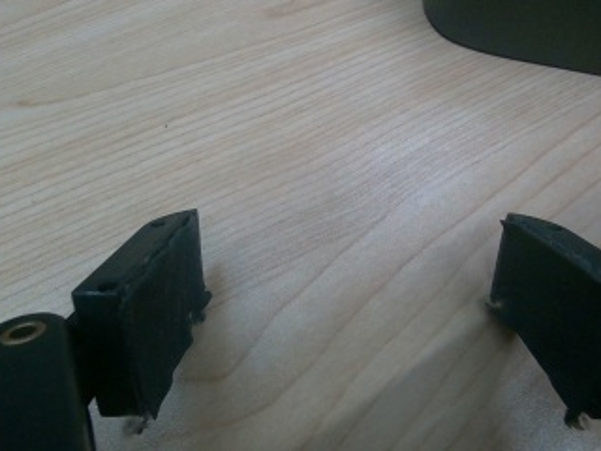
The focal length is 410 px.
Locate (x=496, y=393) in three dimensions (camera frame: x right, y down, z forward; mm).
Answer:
(44, 37, 89)

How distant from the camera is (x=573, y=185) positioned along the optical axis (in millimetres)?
115

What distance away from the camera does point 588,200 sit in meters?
0.113

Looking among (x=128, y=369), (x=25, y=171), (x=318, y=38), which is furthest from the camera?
(x=318, y=38)

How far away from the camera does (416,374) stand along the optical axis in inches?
3.59

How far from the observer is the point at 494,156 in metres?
0.120

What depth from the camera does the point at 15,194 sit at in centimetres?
11.5

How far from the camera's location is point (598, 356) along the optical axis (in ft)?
0.210

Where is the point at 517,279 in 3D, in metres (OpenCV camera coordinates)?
(0.045, 0.011, 0.082)

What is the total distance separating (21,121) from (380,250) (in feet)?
0.379

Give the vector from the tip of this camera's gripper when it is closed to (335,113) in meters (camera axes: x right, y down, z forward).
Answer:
(-0.002, -0.043, 0.014)

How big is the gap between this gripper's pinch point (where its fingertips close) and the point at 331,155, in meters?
0.029

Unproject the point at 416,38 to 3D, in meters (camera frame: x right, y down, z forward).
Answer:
(0.041, -0.067, 0.144)

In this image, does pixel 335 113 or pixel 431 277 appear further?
pixel 335 113

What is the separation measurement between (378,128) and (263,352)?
0.074 metres

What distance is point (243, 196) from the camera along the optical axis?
114 mm

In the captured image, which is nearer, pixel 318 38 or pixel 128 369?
pixel 128 369

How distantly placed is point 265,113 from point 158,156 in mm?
35

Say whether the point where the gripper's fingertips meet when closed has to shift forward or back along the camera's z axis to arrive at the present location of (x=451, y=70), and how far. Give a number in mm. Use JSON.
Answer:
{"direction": "forward", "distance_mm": 24}

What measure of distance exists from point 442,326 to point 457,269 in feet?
0.052

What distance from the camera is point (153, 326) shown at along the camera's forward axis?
67 millimetres

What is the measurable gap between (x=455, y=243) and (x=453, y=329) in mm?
23

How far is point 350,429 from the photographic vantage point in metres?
0.086

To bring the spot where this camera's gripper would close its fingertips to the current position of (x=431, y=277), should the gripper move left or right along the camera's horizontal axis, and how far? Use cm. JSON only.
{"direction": "right", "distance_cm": 2.0}

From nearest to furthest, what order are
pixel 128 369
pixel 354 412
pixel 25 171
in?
pixel 128 369 → pixel 354 412 → pixel 25 171

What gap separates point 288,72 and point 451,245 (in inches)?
3.05
